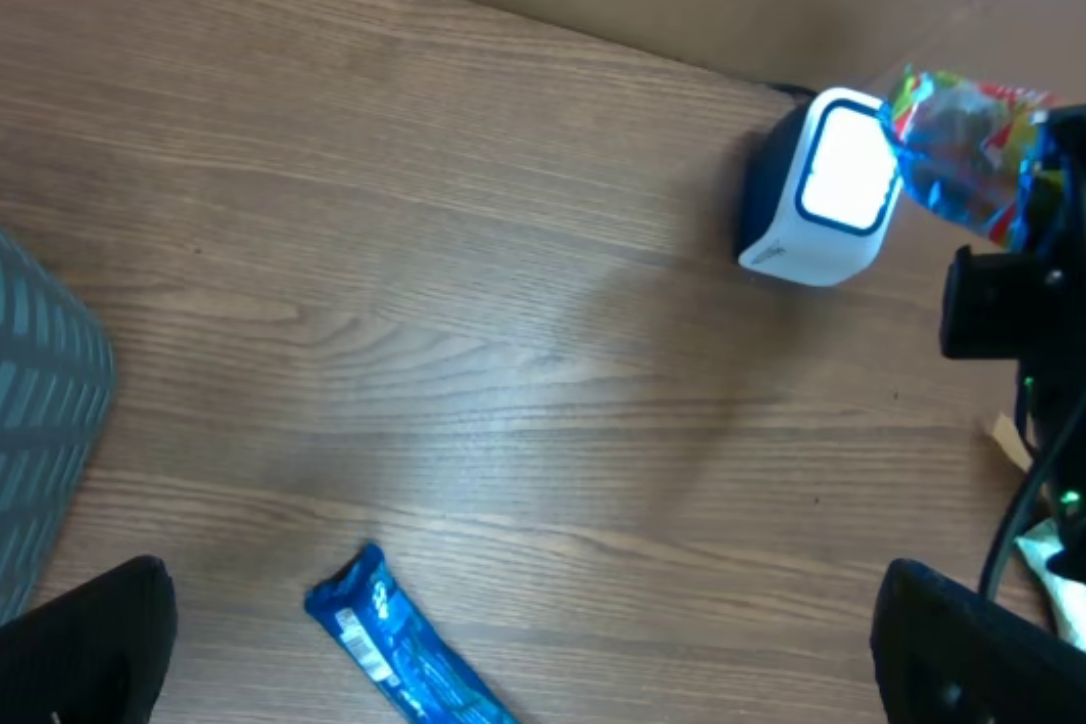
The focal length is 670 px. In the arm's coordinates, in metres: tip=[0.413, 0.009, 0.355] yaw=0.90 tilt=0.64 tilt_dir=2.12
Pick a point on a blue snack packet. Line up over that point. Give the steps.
Blue snack packet: pixel (358, 604)
Where the gripper would land: (375, 483)
Error right in the image ~ -0.009 m
Error up in the image ~ -0.074 m
Image right, in the arm's axes = (cos(yaw), sin(yaw)) = (cos(0.90), sin(0.90)) = (0.622, 0.783)
Image up, in the arm's axes = (-sin(yaw), cos(yaw)) = (-0.783, 0.622)
Move = error right * image right + error up * image up = -0.009 * (0.622, 0.783) + (-0.074) * (-0.783, 0.622) = (0.052, -0.053) m
New position = tip + move = (0.413, 0.009) + (0.052, -0.053) = (0.465, -0.044) m
Distance to move = sqrt(0.052**2 + (-0.053)**2) = 0.074 m
Lined up already (within 0.02 m)? 0.074 >= 0.02, so no
